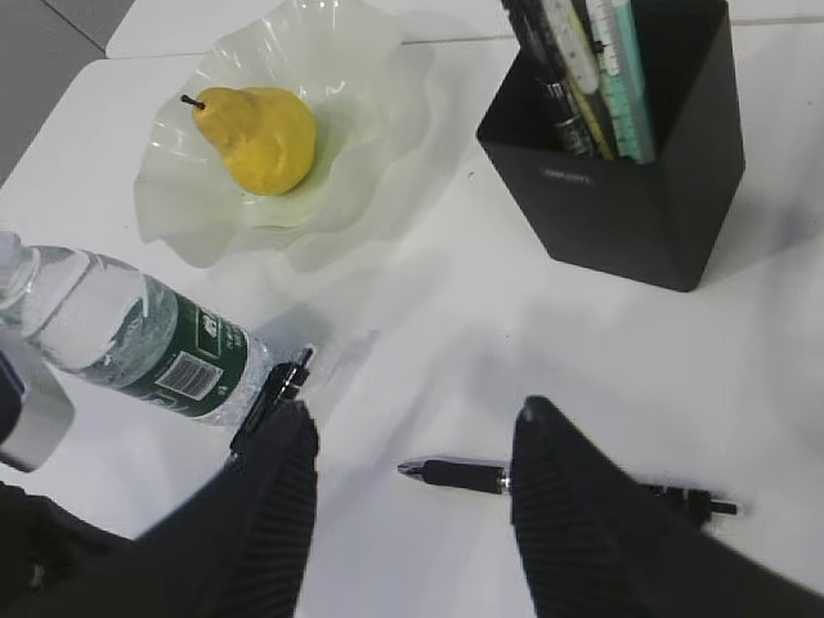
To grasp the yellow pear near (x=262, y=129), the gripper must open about 0.066 meters.
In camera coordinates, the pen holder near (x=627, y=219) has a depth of 0.246 meters.
